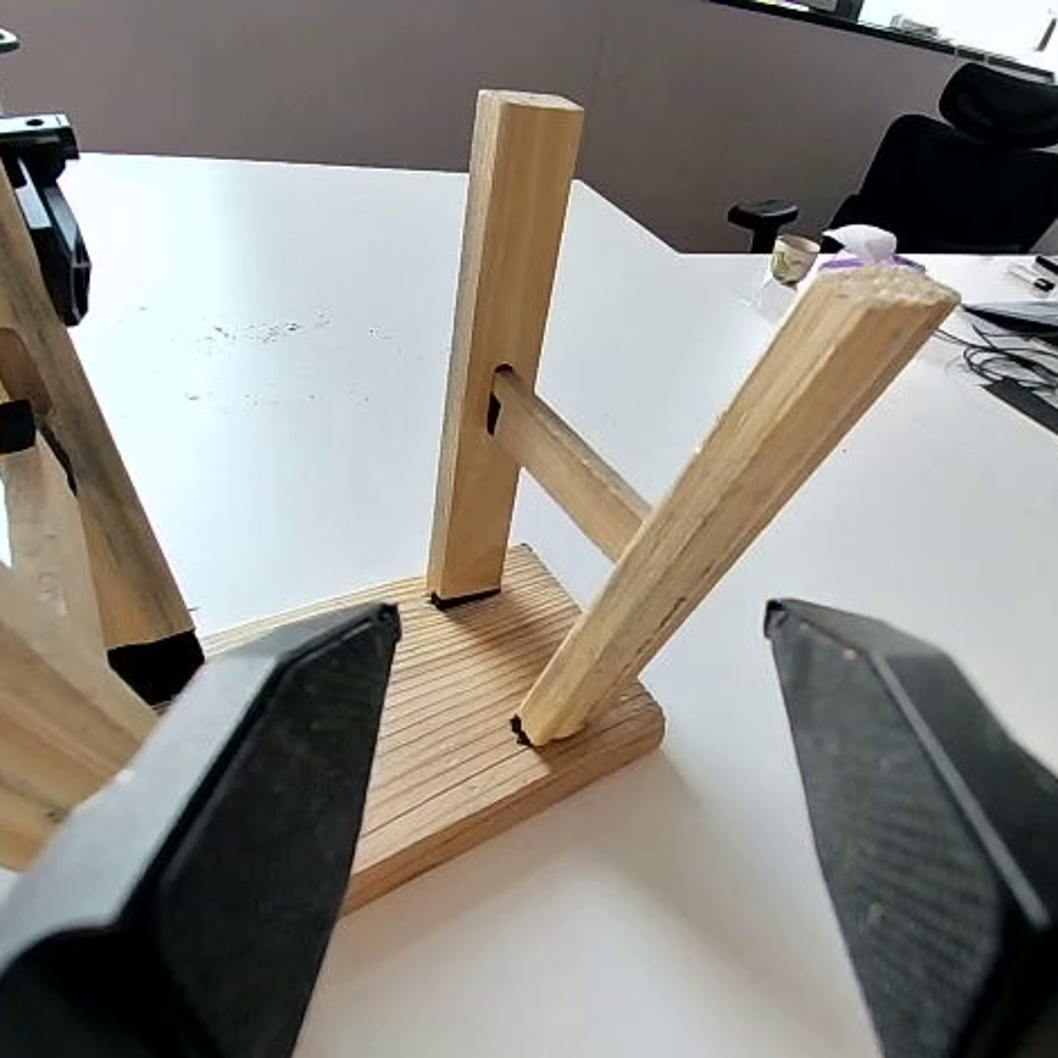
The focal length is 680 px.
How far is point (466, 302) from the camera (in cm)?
25.1
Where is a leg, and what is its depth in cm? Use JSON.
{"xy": [526, 133], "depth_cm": 21.3}
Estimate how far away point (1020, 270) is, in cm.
99.1
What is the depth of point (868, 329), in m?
0.13
